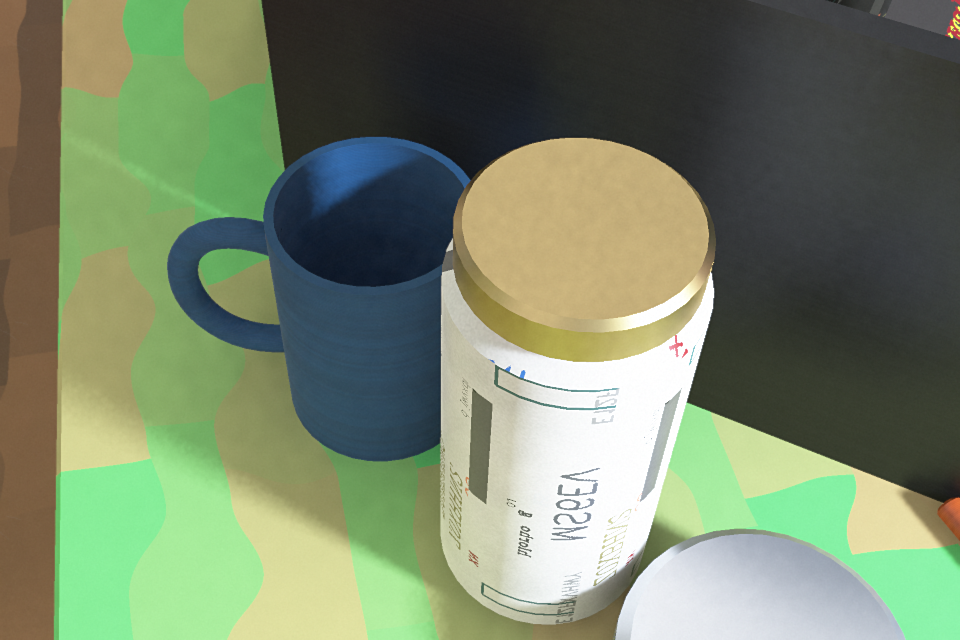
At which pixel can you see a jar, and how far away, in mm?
[565, 369], 275 mm

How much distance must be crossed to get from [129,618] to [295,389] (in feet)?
0.29

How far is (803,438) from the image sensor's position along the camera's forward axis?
1.377 feet

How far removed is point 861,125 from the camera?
0.32m

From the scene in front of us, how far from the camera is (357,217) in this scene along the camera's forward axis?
409mm

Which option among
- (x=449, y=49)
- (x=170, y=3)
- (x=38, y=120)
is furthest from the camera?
(x=38, y=120)

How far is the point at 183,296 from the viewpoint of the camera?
1.308 ft

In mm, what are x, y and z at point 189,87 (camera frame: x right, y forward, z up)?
(-128, 532, 102)

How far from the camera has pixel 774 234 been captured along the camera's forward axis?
14.07 inches

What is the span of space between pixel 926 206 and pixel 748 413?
119mm

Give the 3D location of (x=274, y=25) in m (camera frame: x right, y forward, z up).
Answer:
(-0.066, 0.388, 0.094)

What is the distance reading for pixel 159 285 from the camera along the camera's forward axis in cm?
46.1

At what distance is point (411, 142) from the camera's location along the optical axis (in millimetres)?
385

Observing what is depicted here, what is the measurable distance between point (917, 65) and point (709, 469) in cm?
16.8

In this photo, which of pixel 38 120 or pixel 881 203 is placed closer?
pixel 881 203

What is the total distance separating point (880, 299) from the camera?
357 millimetres

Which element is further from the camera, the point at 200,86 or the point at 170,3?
the point at 170,3

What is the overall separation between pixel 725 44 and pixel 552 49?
5.2cm
